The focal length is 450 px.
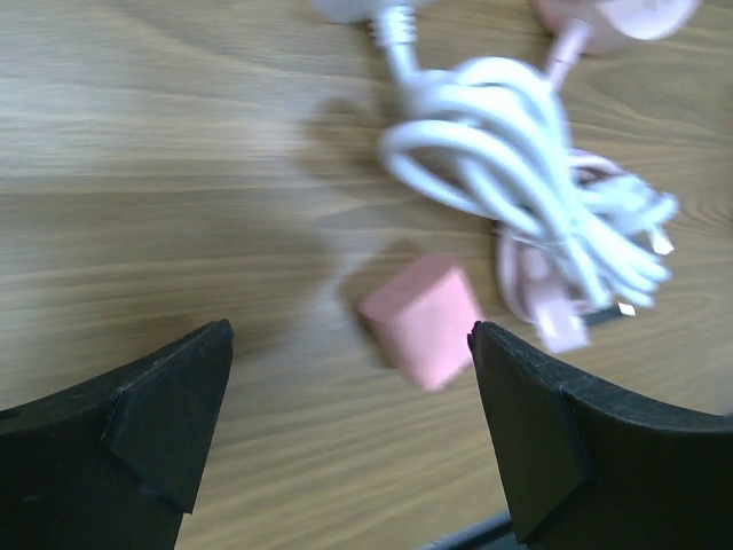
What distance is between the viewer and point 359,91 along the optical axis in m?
0.172

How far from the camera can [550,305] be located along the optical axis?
199mm

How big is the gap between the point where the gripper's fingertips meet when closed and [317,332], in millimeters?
40

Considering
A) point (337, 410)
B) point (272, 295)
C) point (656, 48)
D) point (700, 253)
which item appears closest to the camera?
point (272, 295)

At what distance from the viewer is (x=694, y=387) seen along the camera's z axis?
36.1 centimetres

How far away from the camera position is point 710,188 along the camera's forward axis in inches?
12.12

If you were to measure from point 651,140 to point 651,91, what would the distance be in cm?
2.8

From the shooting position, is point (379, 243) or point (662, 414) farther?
point (379, 243)

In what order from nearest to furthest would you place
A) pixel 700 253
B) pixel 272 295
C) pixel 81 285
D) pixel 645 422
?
pixel 645 422
pixel 81 285
pixel 272 295
pixel 700 253

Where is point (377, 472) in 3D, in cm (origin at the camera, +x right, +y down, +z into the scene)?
(0.4, 9.3, 21.7)

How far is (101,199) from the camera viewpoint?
139 mm

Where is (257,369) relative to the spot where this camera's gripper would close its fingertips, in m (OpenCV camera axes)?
(-0.039, 0.018, 0.027)

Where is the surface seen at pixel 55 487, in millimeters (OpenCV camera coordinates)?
(-47, 31, 67)

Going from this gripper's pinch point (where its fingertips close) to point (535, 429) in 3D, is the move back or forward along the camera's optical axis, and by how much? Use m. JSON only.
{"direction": "back", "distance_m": 0.051}

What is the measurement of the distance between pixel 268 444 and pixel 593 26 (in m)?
0.230

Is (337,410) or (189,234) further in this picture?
(337,410)

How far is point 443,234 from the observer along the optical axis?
0.675 ft

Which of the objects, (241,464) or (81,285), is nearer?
(81,285)

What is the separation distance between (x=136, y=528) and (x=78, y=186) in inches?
3.96

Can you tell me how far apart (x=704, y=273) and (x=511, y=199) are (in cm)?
26.7

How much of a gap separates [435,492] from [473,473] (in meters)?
0.026

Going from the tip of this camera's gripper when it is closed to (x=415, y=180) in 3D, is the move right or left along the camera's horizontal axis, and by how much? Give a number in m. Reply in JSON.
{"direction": "right", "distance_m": 0.021}

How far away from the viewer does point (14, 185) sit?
128 mm

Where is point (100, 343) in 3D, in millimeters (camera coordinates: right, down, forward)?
(-90, 20, 148)

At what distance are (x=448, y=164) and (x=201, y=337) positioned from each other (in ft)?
0.305

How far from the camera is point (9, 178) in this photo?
128mm

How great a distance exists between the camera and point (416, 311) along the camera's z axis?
0.568ft
